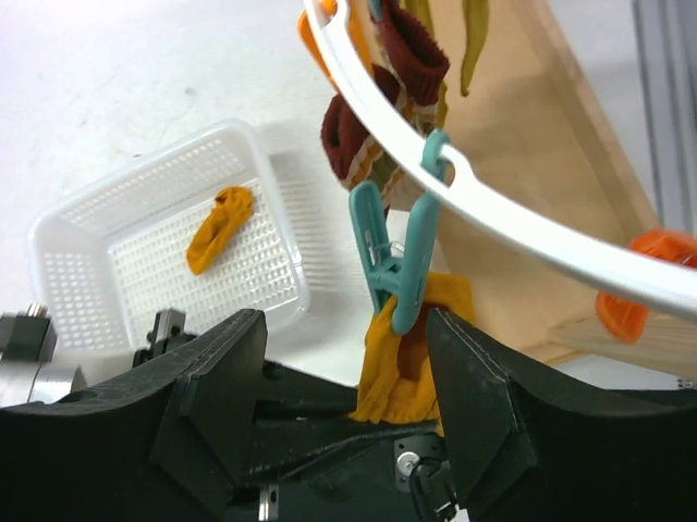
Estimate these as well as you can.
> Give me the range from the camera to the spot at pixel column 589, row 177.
The depth is 20.4 in.
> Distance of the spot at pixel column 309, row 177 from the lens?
Depth: 23.7 in.
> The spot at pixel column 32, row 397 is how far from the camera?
4.6 in.
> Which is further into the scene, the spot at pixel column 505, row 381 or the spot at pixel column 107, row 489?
The spot at pixel column 505, row 381 is farther.
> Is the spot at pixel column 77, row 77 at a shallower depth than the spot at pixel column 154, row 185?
nope
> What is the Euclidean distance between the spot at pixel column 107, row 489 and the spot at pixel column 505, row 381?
~2.7 in
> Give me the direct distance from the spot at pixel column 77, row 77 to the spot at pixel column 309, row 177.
About 18.1 in, straight-line.
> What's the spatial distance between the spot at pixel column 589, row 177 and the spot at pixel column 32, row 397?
~22.5 in
